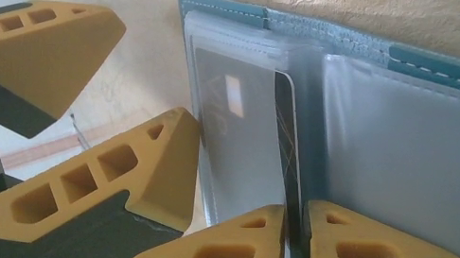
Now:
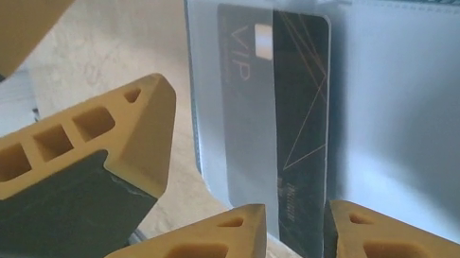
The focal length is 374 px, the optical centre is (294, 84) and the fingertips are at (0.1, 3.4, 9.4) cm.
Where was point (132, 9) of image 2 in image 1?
[130, 34]
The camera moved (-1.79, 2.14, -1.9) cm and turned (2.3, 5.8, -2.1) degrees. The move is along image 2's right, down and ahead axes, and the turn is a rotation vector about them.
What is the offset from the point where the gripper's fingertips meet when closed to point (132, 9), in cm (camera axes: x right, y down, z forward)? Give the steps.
Same point in image 1: (130, 34)
Lens distortion: small
Corrected for the turn = (130, 34) rotated by (-2.3, -5.8, 2.1) degrees = (85, 40)
Parallax in x = 85 − 132 = -47 px
Pixels from centre = 85 − 294 = -209 px
Depth = (focal length × move right − pixels from centre × move ahead) ÷ parallax = (374 × (-1.79) − (-209) × (-1.9)) ÷ (-47) = (-669.46 − 397.1) ÷ (-47) = -1066.56 ÷ (-47) = 22.7 cm
Right of the camera = (x − centre x) × depth ÷ focal length = (132 − 294) × 22.7 ÷ 374 = -9.8 cm
Down from the camera = (y − centre y) × depth ÷ focal length = (9 − 84) × 22.7 ÷ 374 = -4.6 cm
From the fingertips = (right, down, depth) − fingertips = (-9.8, -4.6, 22.7) − (0.1, 3.4, 9.4) = (-9.9, -8.0, 13.3) cm
Between the fingers? no
